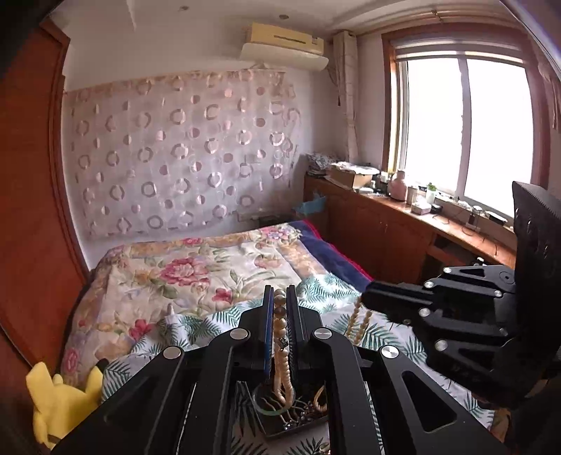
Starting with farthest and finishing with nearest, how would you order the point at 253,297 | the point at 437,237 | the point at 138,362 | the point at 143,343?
the point at 437,237 → the point at 253,297 → the point at 143,343 → the point at 138,362

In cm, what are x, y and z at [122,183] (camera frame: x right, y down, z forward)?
(-141.0, -49.1, 151.0)

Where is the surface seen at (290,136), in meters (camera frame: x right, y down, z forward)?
(0.107, -1.029, 2.011)

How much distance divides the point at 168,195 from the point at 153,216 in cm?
25.8

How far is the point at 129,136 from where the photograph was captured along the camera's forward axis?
54.12 inches

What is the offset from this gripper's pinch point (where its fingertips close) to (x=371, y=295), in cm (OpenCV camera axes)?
(6.4, 0.6, 0.7)

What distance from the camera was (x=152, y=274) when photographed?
0.985 m

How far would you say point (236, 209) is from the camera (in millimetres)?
2123

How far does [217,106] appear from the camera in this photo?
5.288ft

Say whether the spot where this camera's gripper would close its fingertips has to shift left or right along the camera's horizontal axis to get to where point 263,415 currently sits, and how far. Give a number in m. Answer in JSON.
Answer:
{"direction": "left", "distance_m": 0.025}

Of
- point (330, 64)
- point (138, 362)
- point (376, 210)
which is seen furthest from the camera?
point (330, 64)

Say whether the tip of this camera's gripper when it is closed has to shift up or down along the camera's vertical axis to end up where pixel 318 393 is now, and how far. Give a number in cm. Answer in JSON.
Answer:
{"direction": "down", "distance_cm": 20.0}

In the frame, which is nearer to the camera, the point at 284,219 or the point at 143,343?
the point at 143,343

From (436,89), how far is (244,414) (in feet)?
7.394

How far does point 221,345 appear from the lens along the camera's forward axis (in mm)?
73

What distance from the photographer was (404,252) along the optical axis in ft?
4.319

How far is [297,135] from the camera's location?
2039 millimetres

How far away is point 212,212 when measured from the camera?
2024mm

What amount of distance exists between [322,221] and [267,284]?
1.145 m

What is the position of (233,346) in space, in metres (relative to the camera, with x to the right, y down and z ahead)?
(-0.018, 0.041, 0.073)

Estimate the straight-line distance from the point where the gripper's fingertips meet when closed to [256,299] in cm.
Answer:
79.4

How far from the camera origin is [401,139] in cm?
163.3

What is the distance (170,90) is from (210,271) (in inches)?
63.12

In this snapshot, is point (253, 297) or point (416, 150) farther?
point (416, 150)

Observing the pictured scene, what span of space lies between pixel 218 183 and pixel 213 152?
11.92 inches

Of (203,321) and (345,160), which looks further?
(345,160)
